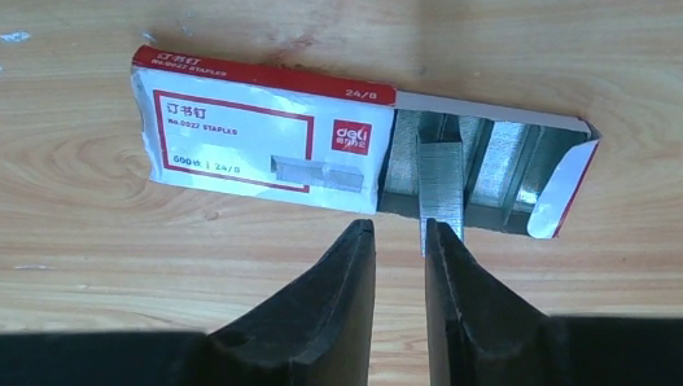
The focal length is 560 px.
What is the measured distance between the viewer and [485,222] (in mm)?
166

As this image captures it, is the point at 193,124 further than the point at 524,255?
No

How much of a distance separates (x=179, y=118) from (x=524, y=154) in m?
0.094

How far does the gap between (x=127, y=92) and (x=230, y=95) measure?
0.038m

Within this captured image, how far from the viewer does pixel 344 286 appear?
9.8cm

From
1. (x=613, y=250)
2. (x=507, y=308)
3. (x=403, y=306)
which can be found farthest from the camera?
(x=403, y=306)

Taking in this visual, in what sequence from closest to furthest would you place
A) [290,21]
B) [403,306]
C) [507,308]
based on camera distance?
[507,308] < [290,21] < [403,306]

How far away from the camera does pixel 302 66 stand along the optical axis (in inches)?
5.92

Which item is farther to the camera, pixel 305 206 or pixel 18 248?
pixel 18 248

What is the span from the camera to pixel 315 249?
19.7 cm

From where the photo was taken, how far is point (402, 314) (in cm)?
21.4

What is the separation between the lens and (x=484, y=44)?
138 millimetres

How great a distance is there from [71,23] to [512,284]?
159 millimetres

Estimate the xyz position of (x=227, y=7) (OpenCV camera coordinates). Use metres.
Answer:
(-0.029, -0.047, 0.143)

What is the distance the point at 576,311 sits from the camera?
20.4 centimetres

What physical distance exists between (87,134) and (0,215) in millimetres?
59

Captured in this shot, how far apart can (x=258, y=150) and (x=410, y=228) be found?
58 mm

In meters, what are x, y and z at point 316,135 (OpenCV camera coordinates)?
(-0.006, -0.015, 0.150)

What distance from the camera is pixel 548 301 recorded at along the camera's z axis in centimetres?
19.7

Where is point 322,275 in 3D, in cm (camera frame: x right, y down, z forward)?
(-0.3, 1.5, 10.5)

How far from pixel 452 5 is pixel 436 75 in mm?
20

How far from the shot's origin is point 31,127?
179 mm

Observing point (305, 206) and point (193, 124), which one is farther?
point (305, 206)
